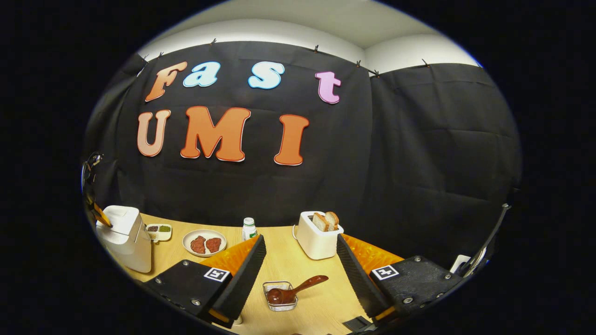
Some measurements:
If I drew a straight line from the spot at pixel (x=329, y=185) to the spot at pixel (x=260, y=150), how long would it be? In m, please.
About 0.453 m.
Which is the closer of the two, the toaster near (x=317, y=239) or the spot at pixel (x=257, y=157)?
The toaster near (x=317, y=239).
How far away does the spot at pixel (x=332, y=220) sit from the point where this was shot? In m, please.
About 0.478 m.
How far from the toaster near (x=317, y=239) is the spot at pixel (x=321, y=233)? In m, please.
About 0.026 m.
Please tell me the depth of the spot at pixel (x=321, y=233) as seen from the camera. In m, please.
About 0.436 m.
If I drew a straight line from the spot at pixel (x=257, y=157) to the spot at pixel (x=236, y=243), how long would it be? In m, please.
About 0.461 m.
